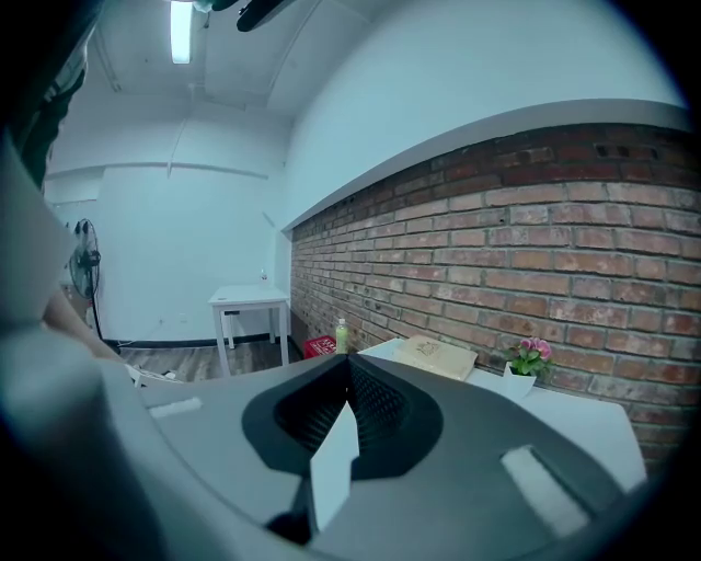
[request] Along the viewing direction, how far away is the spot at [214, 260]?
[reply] Roughly 159.4 centimeters.
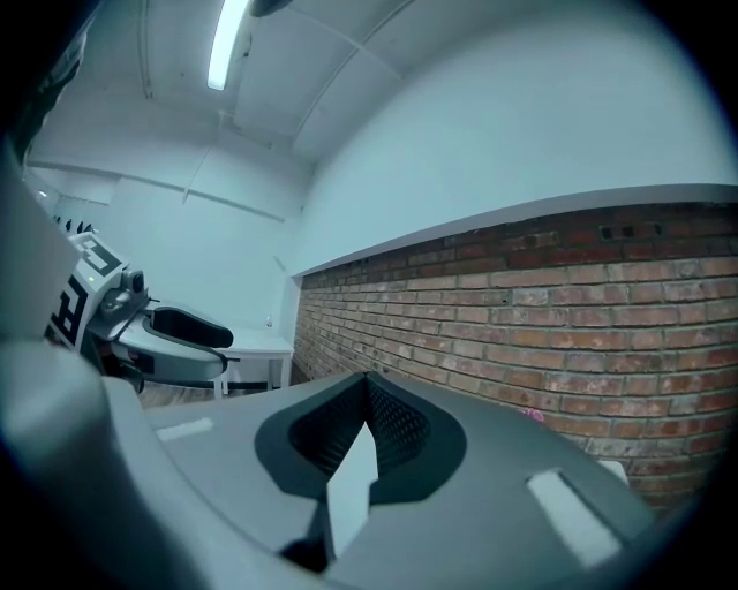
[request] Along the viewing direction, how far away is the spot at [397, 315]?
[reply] Roughly 80.5 centimeters.
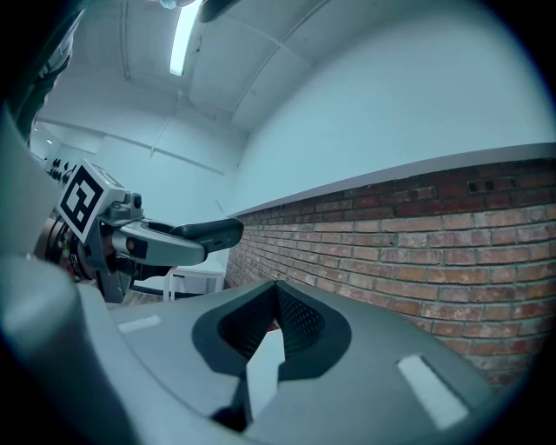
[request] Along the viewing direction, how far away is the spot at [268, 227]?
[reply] Roughly 117.8 centimeters.
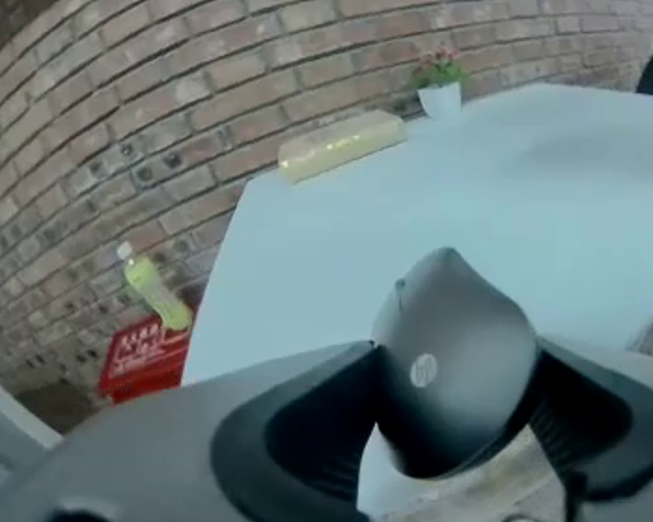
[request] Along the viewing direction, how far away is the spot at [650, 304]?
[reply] Roughly 9.7 centimeters.
